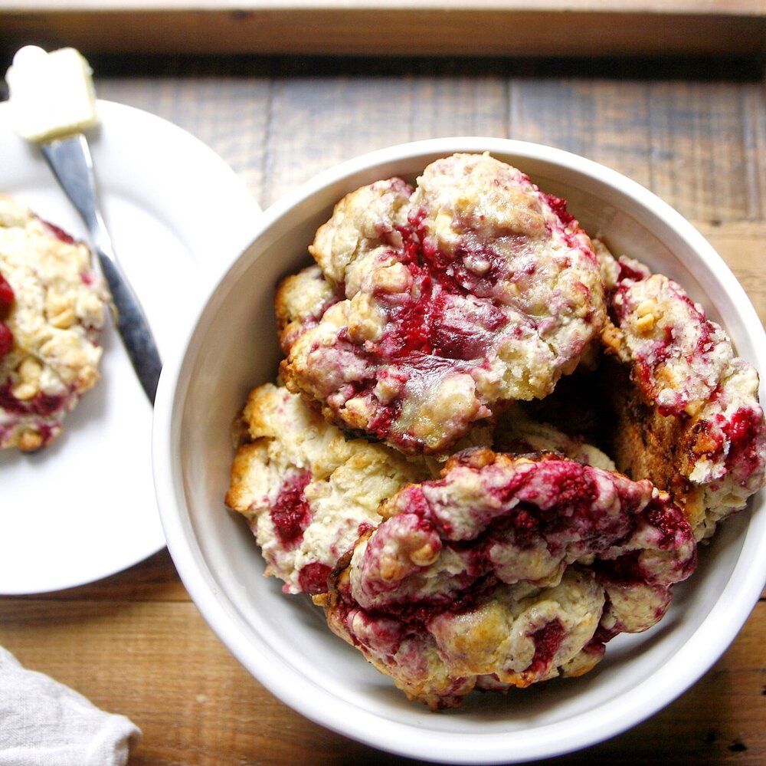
does the surface at (124, 179) sit further than 30 centimetres away from the lens

yes

Is distance camera to the baked pastry at (338, 481) smaller than 50 centimetres?

yes

Can you tell if the raspberry scone at (508, 574) is closer to the camera than the pat of butter at (50, 93)?

yes

What is the Euclidean distance between the pat of butter at (50, 93) and the baked pastry at (338, 481)? In cm, please. Roughly is fine. Spell it out.

seventeen centimetres

Please give distance of the surface at (124, 179) from the raspberry scone at (508, 574). In cm, please. Roughly is fine. Spell it out.

twenty centimetres

Between the surface at (410, 571) and the surface at (481, 186), what's the distance? In cm, please. Roughly is fine. Spell it out.

nine centimetres

I'd like the distance from the camera to the surface at (481, 186). In cm, please. Roughly is fine. Spell it out.

twenty-eight centimetres

Estimate the distance from the camera to the surface at (63, 41). In cm, please. Roughly is fine. Spell it out.

forty centimetres

